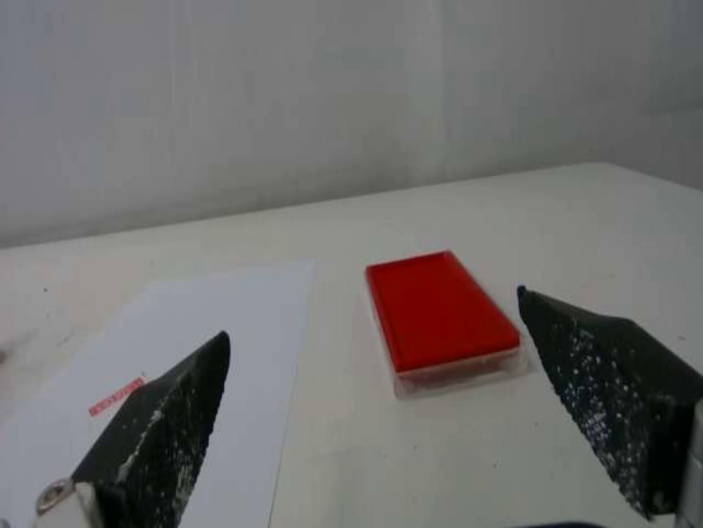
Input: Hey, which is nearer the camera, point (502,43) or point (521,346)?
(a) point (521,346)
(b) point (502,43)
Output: a
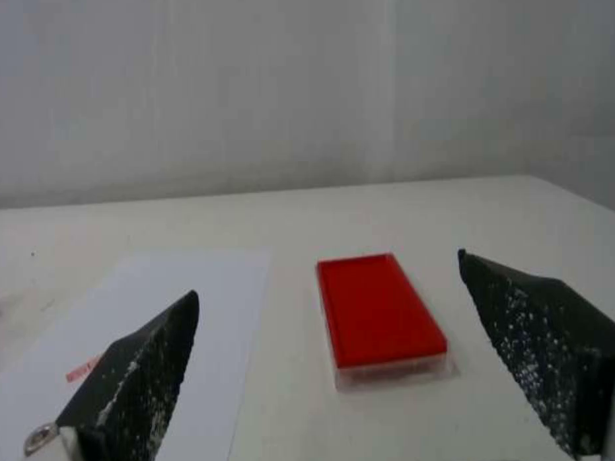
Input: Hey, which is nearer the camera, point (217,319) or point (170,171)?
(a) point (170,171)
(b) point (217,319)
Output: b
